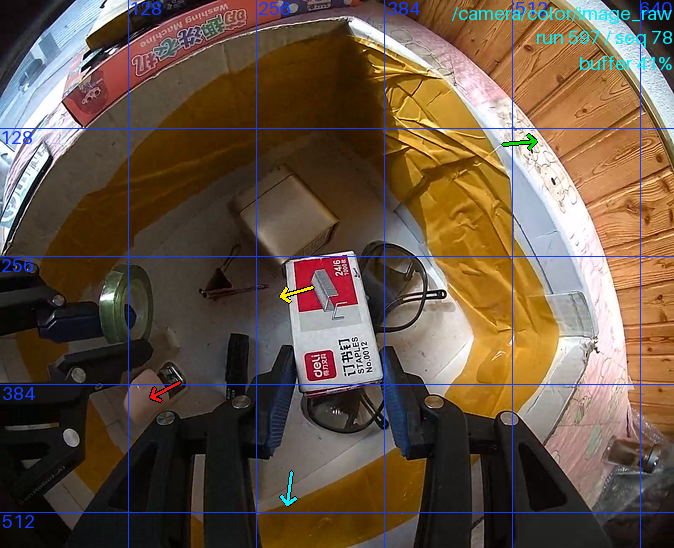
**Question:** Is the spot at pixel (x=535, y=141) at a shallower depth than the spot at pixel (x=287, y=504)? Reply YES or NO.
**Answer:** NO

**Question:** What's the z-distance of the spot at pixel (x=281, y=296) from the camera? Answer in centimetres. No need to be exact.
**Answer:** About 18 cm from the camera.

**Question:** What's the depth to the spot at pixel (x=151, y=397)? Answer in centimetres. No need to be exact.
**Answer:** That's 12 cm.

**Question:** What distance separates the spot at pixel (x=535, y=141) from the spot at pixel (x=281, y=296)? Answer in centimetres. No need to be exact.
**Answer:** Around 40 cm, point to point.

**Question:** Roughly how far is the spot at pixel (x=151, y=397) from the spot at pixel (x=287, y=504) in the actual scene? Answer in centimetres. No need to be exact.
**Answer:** ~12 cm

